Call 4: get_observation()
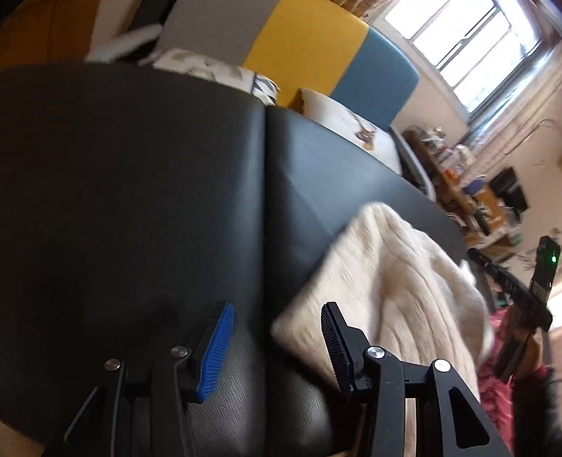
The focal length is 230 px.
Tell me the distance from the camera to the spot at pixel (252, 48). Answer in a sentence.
Relative to the camera, the spot at pixel (252, 48) sits at a depth of 695 millimeters.

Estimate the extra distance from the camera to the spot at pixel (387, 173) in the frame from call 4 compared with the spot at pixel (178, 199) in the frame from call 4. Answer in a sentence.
Taking the spot at pixel (178, 199) in the frame from call 4 as the reference, the spot at pixel (387, 173) in the frame from call 4 is farther away by 339 millimeters.

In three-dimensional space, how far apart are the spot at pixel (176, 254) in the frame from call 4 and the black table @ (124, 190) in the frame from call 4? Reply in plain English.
Straight-line distance, the spot at pixel (176, 254) in the frame from call 4 to the black table @ (124, 190) in the frame from call 4: 83 millimeters.

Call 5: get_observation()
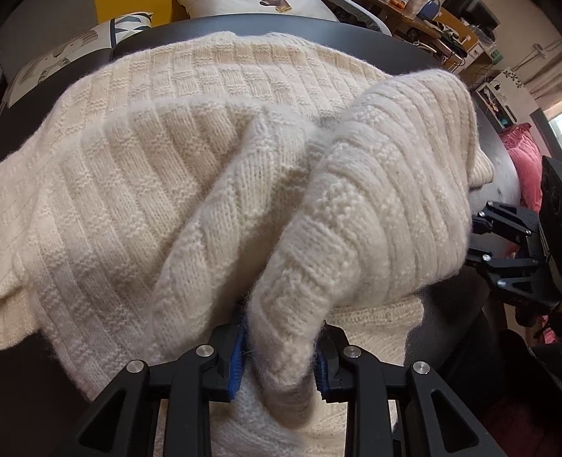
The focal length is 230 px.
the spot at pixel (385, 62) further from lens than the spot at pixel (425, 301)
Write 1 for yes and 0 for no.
1

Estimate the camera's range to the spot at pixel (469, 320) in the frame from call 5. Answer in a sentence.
The distance between the lens and the spot at pixel (469, 320) in the frame from call 5 is 203 millimeters.

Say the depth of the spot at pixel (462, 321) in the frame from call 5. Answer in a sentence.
The camera is separated from the spot at pixel (462, 321) in the frame from call 5 by 200 millimeters.

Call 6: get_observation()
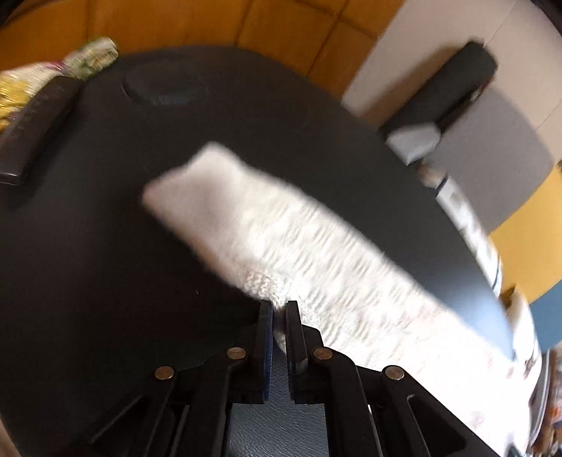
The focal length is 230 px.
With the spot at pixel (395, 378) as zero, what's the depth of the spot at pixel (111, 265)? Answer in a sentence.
The additional distance from the camera to the spot at pixel (111, 265), beyond the spot at pixel (395, 378), is 63 millimeters.

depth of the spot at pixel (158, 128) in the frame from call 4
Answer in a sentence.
In camera coordinates, the spot at pixel (158, 128) in the frame from call 4 has a depth of 248 millimeters.

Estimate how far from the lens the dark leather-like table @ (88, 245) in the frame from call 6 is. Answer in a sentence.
The depth of the dark leather-like table @ (88, 245) in the frame from call 6 is 121 millimeters.

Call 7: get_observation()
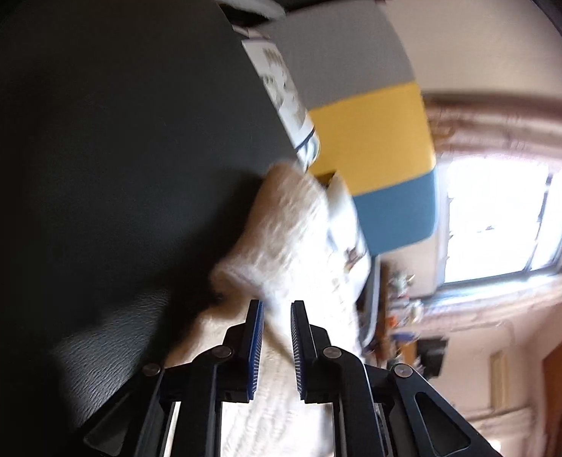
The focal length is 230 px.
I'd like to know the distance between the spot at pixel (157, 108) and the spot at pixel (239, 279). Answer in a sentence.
Taking depth into account, the spot at pixel (157, 108) and the spot at pixel (239, 279) are 113 millimeters apart.

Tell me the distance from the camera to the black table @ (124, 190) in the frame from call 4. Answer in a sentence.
The black table @ (124, 190) in the frame from call 4 is at a depth of 178 millimeters.

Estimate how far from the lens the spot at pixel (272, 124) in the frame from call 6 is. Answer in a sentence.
Relative to the camera, the spot at pixel (272, 124) in the frame from call 6 sits at a depth of 261 millimeters.

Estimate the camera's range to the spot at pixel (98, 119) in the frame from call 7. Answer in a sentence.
The distance between the lens and the spot at pixel (98, 119) in the frame from call 7 is 79 millimeters.

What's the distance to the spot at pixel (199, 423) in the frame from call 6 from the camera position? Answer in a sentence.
The depth of the spot at pixel (199, 423) in the frame from call 6 is 42 millimeters.

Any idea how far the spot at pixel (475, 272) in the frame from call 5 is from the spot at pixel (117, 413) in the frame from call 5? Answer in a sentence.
A string stretched from the spot at pixel (475, 272) in the frame from call 5 to the spot at pixel (117, 413) in the frame from call 5 would measure 357 millimeters.

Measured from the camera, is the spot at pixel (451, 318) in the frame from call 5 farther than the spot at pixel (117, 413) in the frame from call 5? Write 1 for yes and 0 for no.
1

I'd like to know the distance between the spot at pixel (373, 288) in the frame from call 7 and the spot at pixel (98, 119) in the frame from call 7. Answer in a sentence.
Taking depth into account, the spot at pixel (373, 288) in the frame from call 7 and the spot at pixel (98, 119) in the frame from call 7 are 1058 millimeters apart.

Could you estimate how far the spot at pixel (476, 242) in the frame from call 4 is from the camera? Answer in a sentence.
The camera is separated from the spot at pixel (476, 242) in the frame from call 4 by 1589 millimeters.

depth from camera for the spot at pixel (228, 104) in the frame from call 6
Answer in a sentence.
The image puts the spot at pixel (228, 104) in the frame from call 6 at a depth of 256 millimeters.

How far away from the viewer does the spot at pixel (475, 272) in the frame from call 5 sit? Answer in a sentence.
From the lens, the spot at pixel (475, 272) in the frame from call 5 is about 223 millimeters away.

